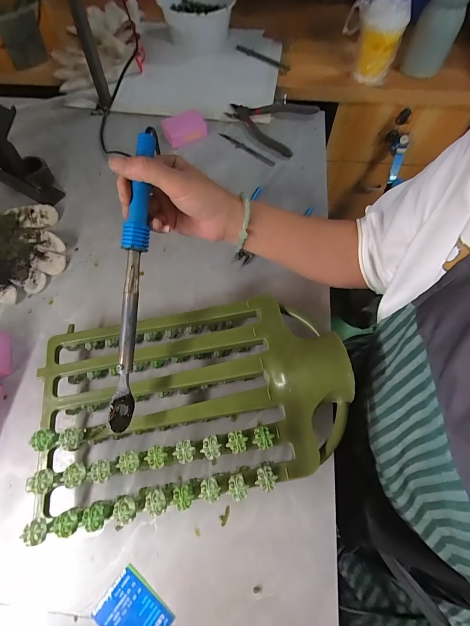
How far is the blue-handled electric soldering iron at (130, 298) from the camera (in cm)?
30.3
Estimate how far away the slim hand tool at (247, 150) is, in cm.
57.0
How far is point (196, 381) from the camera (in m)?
0.29
